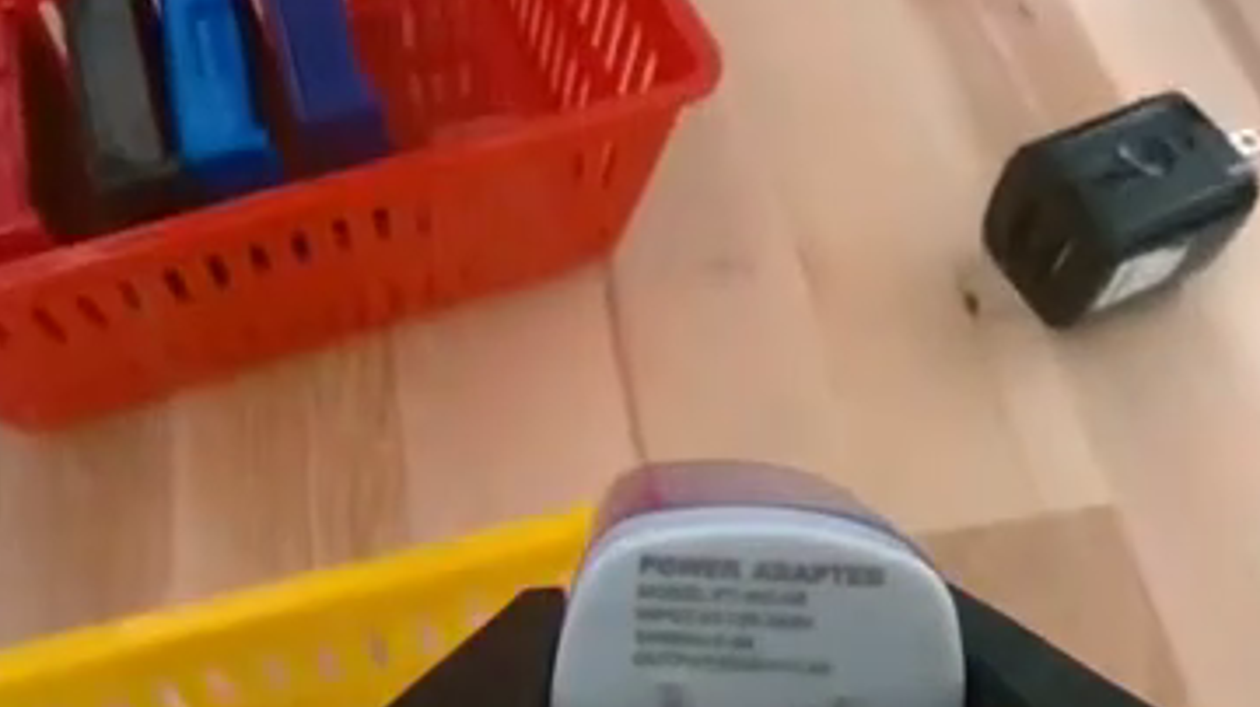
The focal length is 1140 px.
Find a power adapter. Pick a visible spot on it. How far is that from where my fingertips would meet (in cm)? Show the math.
Where the fingertips would meet: at (739, 625), depth ≈ 11.0 cm
Power adapter: at (754, 687), depth ≈ 8.2 cm
Ahead = object depth - fingertip depth = 8.2 - 11.0 = -2.8 cm
Right of the fingertips ≈ -0.1 cm
Down from the fingertips ≈ 0.0 cm
Total distance = sqrt(ahead^2 + right^2 + down^2) = sqrt((-2.8)^2 + (-0.1)^2 + 0.0^2) = 2.8 cm
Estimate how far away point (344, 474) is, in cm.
21.6
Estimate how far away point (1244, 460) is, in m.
0.226
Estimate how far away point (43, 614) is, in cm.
20.0
